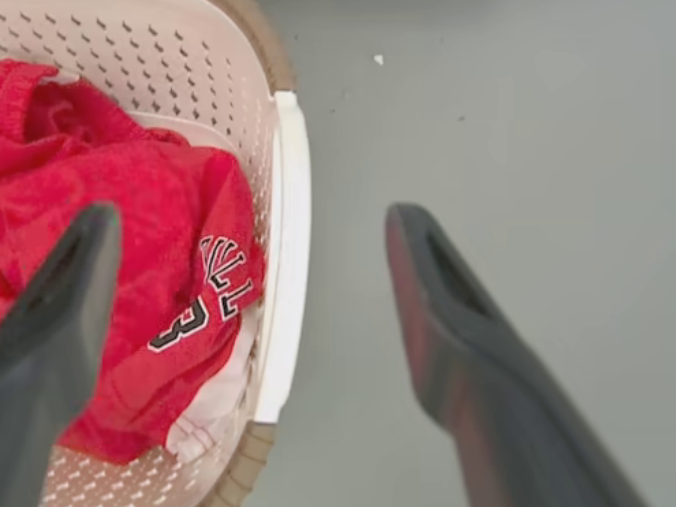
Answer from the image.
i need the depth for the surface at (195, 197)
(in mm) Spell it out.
Three hundred fifty-one millimetres.
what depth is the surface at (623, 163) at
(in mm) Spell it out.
Four hundred nineteen millimetres.
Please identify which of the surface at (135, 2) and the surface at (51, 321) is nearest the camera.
The surface at (51, 321).
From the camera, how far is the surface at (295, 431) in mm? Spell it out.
Three hundred eighty-five millimetres.
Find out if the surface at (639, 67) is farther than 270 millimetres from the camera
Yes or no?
Yes.
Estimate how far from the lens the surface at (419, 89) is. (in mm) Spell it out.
Four hundred twenty millimetres.
